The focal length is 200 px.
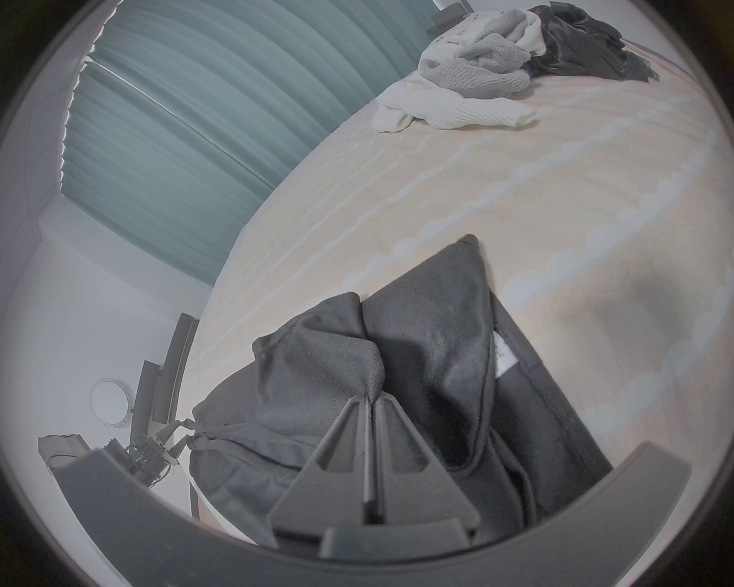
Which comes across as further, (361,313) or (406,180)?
(406,180)

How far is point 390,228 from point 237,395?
278mm

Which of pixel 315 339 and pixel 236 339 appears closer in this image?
pixel 315 339

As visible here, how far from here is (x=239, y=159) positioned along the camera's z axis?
3.649 ft

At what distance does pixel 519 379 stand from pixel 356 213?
233 mm

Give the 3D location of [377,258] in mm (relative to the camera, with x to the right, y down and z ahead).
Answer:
(11, -32, 176)

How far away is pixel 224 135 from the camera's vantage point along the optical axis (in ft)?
3.11

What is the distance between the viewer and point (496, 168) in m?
0.13

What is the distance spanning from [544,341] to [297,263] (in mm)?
291

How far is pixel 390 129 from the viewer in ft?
0.97

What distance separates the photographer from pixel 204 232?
1515 mm

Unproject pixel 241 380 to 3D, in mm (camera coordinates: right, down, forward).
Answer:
(-169, 118, 228)

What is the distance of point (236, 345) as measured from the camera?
1.068 feet

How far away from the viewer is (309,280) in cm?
24.0

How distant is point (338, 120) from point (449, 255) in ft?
4.79

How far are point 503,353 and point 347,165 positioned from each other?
415 millimetres

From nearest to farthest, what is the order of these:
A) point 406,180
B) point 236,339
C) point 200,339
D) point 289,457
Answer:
point 289,457
point 406,180
point 236,339
point 200,339

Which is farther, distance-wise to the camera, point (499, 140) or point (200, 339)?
point (200, 339)

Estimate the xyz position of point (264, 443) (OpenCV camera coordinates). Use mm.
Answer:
(-103, 151, 156)

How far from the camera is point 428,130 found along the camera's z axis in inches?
8.92

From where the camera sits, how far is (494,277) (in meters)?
0.10

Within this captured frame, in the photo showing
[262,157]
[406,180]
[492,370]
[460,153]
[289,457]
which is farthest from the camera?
[262,157]

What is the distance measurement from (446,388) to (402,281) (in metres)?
0.07
